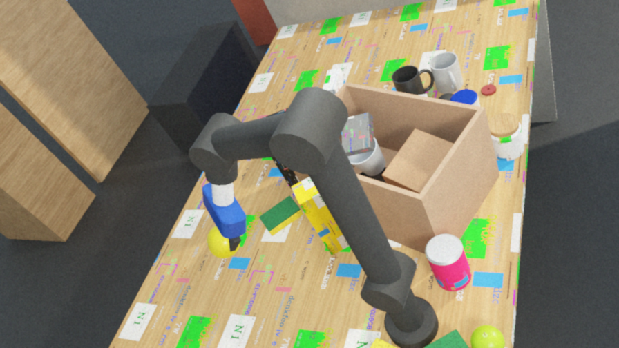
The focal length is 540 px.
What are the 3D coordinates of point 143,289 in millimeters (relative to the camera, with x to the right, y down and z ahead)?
(-452, 315, 1473)

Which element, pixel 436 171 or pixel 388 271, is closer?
pixel 388 271

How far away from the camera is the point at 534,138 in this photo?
210.3cm

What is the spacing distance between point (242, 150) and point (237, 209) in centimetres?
22.7

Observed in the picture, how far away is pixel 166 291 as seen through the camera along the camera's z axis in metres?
1.435

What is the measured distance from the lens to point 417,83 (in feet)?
4.819

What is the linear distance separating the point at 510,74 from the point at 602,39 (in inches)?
44.79

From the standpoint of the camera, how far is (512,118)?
4.080ft

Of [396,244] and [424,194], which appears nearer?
[424,194]

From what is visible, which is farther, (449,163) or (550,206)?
(550,206)

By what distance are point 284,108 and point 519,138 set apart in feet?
2.603

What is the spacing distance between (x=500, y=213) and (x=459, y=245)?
0.200m

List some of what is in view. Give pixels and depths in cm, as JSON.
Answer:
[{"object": "gear", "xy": [488, 90], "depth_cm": 146.1}, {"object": "mug", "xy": [448, 75], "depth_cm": 147.9}, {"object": "can", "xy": [448, 262], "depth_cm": 104.4}, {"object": "box", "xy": [358, 134], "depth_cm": 130.4}]

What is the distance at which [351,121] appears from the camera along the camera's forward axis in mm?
1327

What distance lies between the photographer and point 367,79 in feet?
5.617

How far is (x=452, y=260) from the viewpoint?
3.423ft

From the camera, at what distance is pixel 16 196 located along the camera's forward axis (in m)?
2.595

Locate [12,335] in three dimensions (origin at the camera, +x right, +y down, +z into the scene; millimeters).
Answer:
(-1375, 747, 2506)
